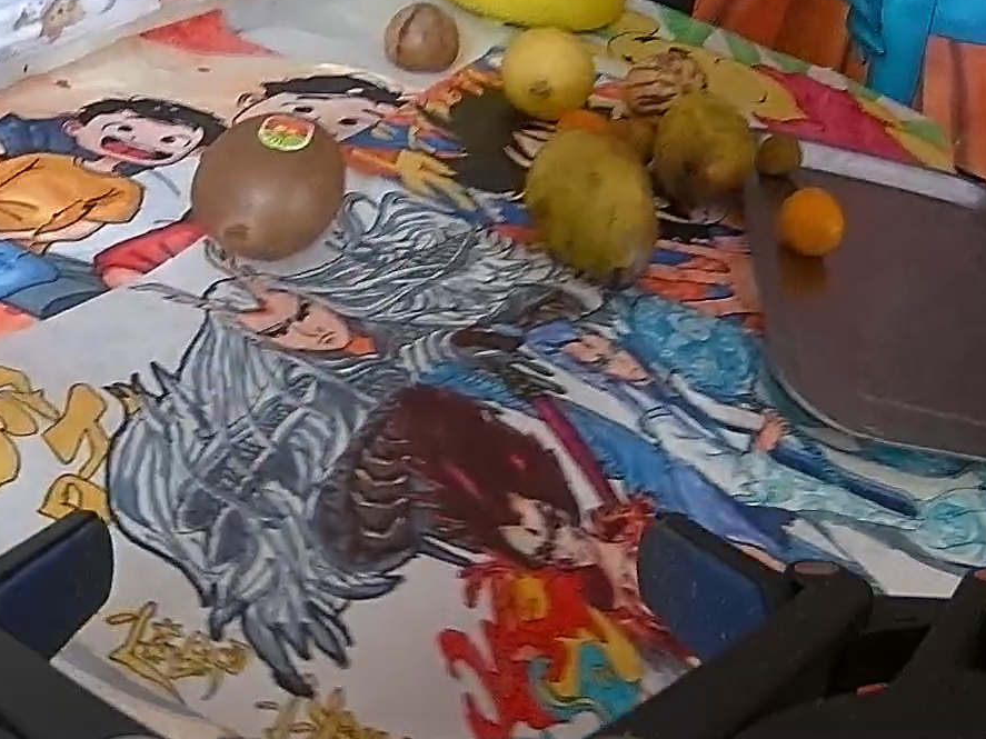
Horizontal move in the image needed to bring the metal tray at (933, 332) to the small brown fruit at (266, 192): left.
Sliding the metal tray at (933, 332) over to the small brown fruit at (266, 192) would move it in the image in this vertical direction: up.
